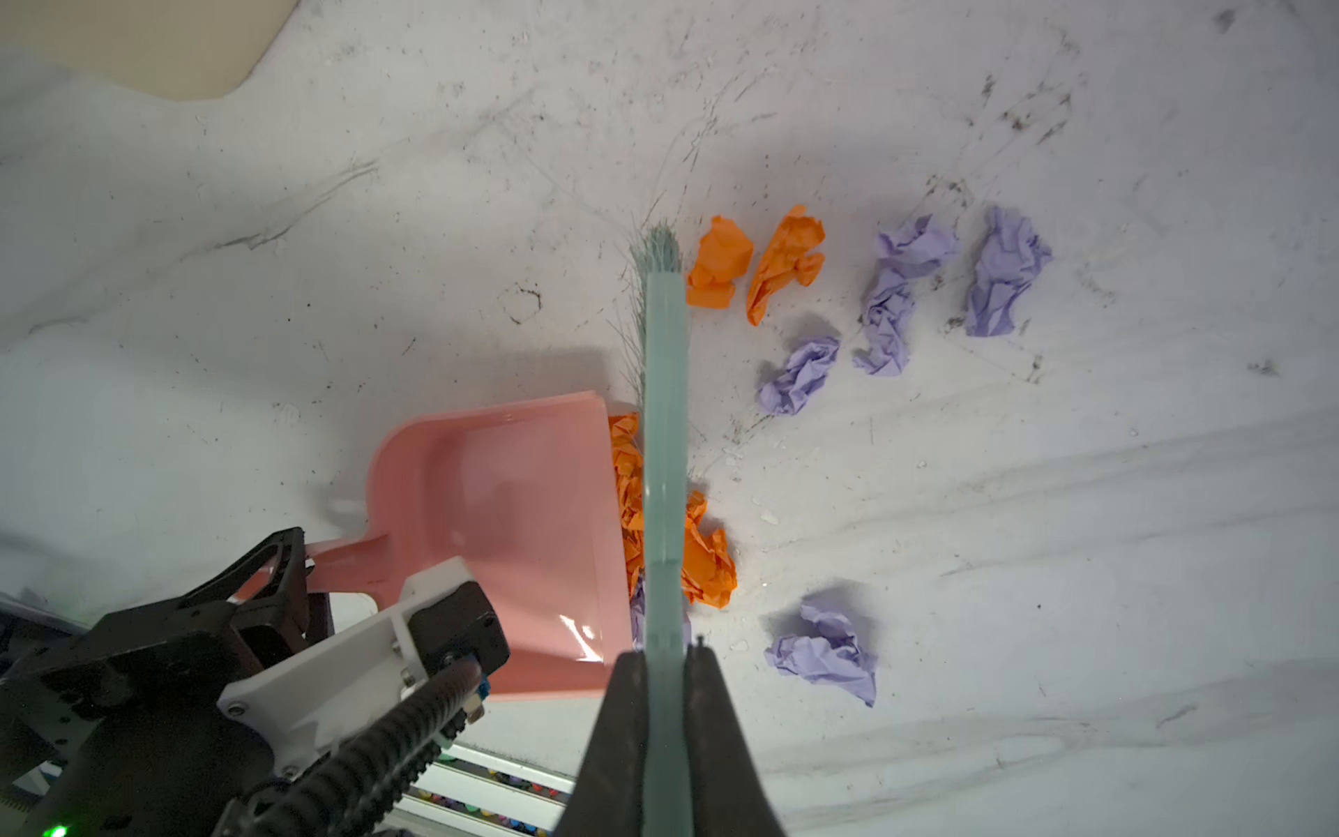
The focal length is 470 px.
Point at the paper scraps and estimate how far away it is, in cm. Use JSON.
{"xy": [800, 374], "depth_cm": 24.4}
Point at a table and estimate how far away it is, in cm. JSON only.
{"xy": [1016, 542], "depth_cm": 24.2}
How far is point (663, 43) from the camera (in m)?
0.233
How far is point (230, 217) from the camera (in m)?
0.276
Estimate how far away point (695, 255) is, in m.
0.244
